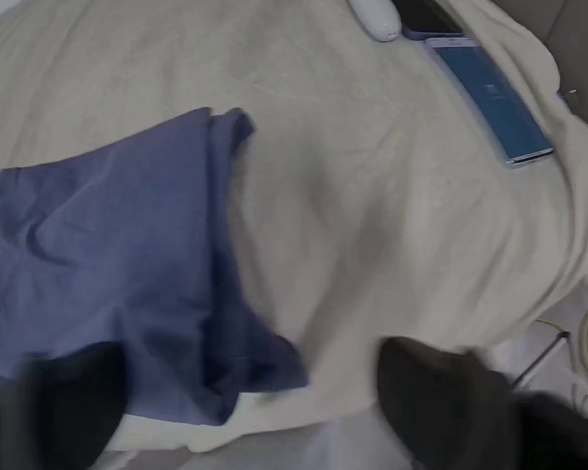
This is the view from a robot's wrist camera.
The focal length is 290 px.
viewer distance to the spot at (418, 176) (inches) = 6.8
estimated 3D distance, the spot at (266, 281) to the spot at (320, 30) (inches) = 9.0
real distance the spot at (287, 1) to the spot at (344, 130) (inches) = 7.3
